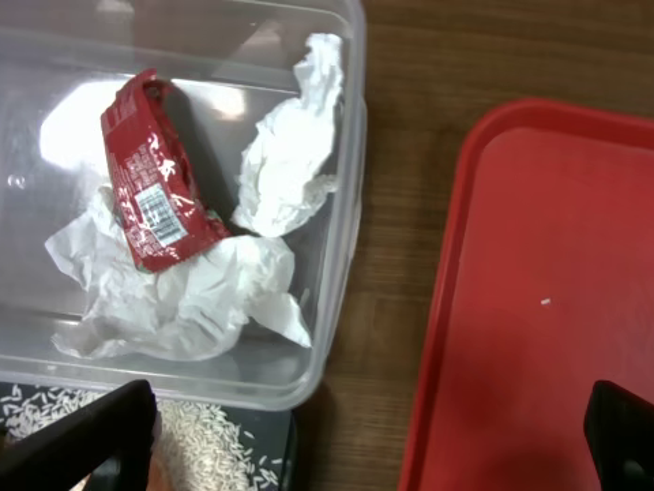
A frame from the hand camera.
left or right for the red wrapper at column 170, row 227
Left
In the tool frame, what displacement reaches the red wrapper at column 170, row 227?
Left 4.5 inches / down 1.0 inches / forward 6.1 inches
